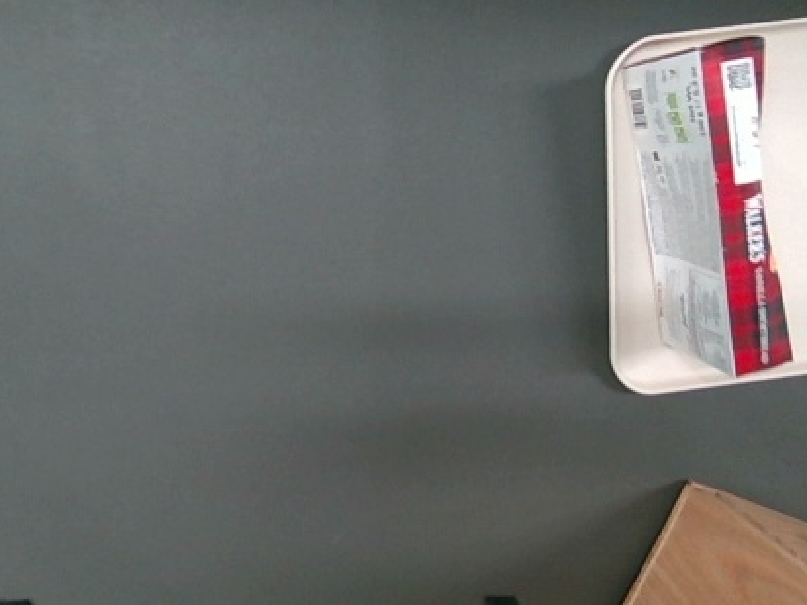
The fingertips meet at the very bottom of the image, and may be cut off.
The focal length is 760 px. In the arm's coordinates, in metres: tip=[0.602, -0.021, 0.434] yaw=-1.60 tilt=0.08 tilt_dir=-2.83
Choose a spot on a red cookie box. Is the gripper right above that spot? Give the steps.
Red cookie box: at (713, 208)
Spot straight below the gripper: (275, 295)
Gap right in the image: about 0.278 m
Gap up in the image: about 0.067 m
Image right, in the arm's axes = (cos(yaw), sin(yaw)) = (cos(-1.60), sin(-1.60)) = (-0.029, -1.000)
Image up, in the arm's axes = (-sin(yaw), cos(yaw)) = (1.000, -0.029)
Move = gap right * image right + gap up * image up = 0.278 * (-0.029, -1.000) + 0.067 * (1.000, -0.029) = (0.059, -0.280) m
Target = tip + move = (0.602, -0.021) + (0.059, -0.280) = (0.661, -0.301) m
Length of the move = sqrt(0.059^2 + (-0.280)^2) = 0.286 m
Lined up (within 0.02 m)? 0.286 >= 0.02, so no
